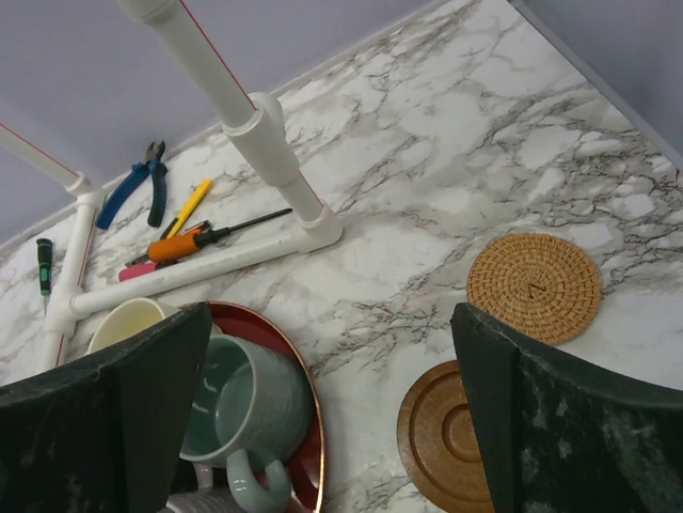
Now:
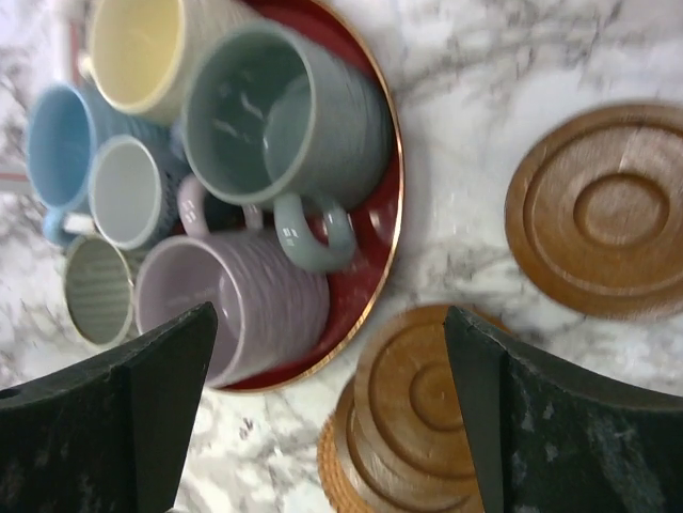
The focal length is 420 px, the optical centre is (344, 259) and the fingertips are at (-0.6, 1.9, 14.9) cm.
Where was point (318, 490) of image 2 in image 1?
out of view
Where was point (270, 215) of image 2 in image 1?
[223, 470]
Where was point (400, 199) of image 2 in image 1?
[322, 446]
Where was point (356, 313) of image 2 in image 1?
out of view
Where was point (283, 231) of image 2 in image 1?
[234, 482]
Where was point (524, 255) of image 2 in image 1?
[418, 477]
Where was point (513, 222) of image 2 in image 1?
[405, 451]
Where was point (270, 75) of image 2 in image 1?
[223, 365]
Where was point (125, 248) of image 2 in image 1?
out of view
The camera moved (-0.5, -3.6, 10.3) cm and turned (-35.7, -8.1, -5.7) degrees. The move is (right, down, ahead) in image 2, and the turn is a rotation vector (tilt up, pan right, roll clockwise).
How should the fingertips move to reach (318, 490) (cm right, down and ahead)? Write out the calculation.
Match in image 1: out of view, so can't triangulate
Depth by eye ~ 31.8 cm
Right of the camera ~ -2.0 cm
Down from the camera ~ 17.7 cm
From the fingertips = (right, down, depth) - fingertips = (-2.0, 17.7, 31.8) - (-0.6, 1.9, 14.9) = (-1.4, 15.8, 16.9) cm
Would closing now pinch that exact spot? no
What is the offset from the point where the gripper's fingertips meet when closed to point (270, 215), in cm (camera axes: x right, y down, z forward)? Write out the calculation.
Match in image 1: (223, 470)
Lens distortion: too large to triangulate
Depth by eye ~ 30.4 cm
Right of the camera = (x - centre x) * depth / focal length = (270 - 344) * 30.4 / 420 = -5.4 cm
Down from the camera = (y - centre y) * depth / focal length = (215 - 259) * 30.4 / 420 = -3.2 cm
From the fingertips = (right, down, depth) - fingertips = (-5.4, -3.2, 30.4) - (-0.6, 1.9, 14.9) = (-4.8, -5.1, 15.5) cm
Would closing now pinch that exact spot? no
